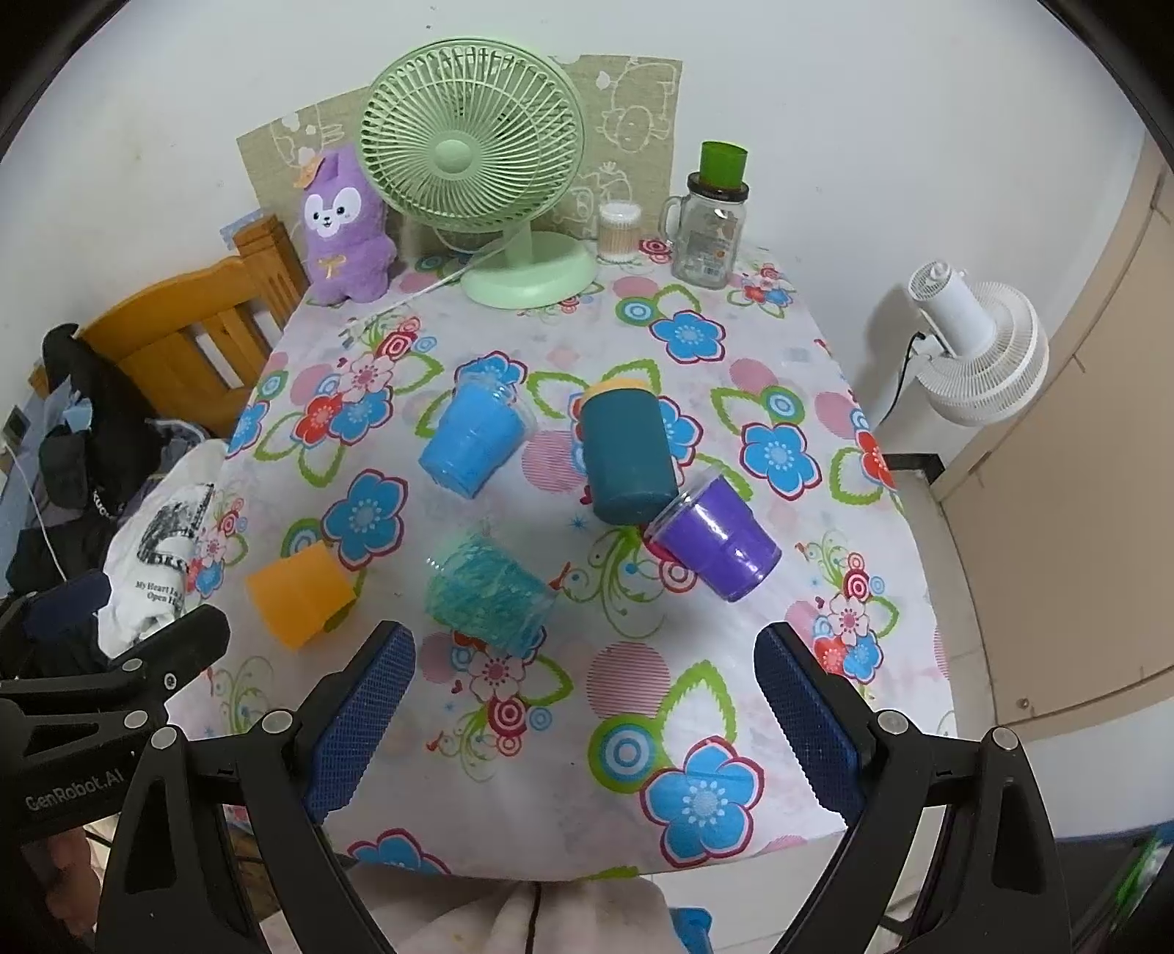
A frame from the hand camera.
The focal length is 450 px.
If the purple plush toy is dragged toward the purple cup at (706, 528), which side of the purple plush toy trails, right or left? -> left
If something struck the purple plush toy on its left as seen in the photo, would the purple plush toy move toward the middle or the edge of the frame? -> the middle
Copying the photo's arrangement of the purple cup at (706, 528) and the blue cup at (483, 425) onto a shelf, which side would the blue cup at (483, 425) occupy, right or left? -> left
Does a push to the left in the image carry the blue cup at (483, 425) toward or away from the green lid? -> away from
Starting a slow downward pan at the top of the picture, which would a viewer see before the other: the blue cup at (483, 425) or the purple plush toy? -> the purple plush toy
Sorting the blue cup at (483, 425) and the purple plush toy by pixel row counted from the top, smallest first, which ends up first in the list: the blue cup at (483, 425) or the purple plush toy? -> the purple plush toy
